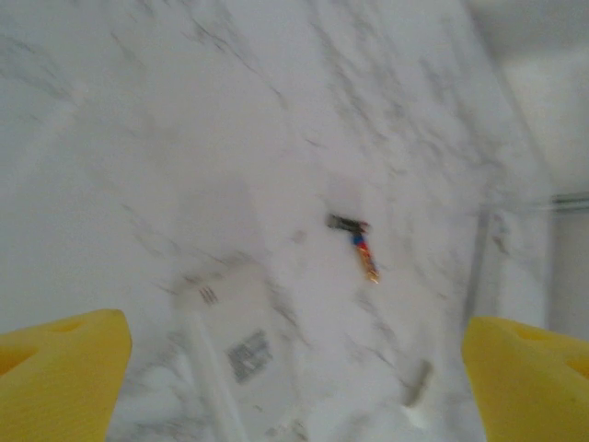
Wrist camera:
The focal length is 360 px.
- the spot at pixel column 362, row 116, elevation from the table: 0 cm.
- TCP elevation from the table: 11 cm.
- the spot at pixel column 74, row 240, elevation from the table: 0 cm.
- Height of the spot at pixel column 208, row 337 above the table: 2 cm.
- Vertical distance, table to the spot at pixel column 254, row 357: 2 cm.
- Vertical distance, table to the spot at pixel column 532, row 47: 5 cm.
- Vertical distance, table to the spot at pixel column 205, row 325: 2 cm.
